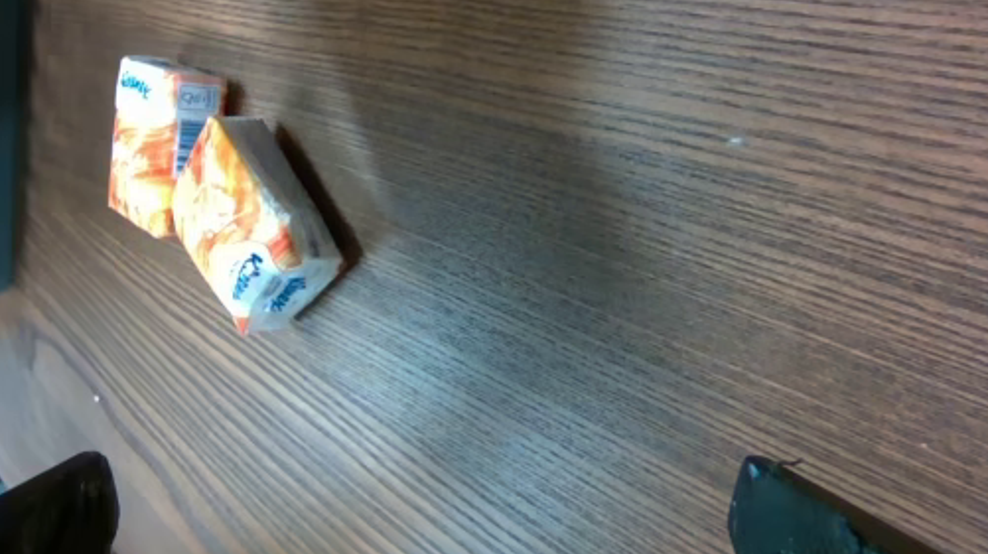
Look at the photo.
(1) Is the snack bag at column 253, row 231 beyond where the jaws end up after a 350mm advance along their pointing direction? Return a boolean.
Solution: False
(2) Do we move right or left to line up with the snack bag at column 253, row 231?
Solution: Left.
